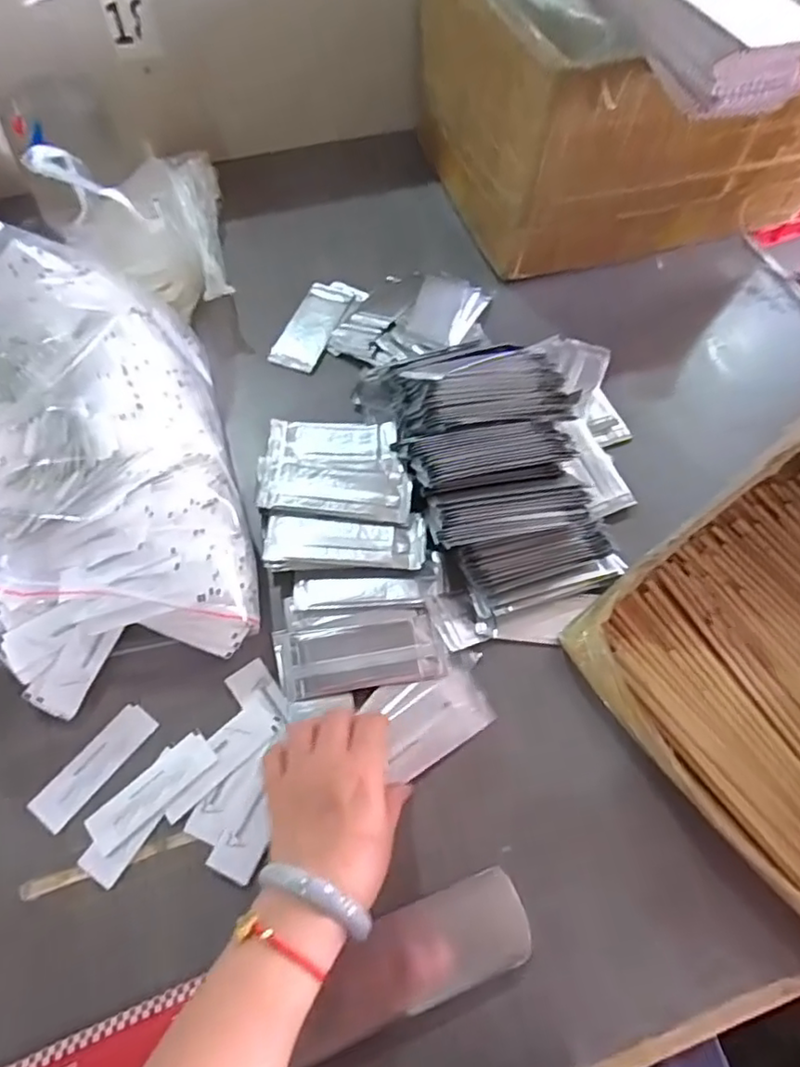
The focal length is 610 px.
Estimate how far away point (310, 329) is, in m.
0.639
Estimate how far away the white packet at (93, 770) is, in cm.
44.2
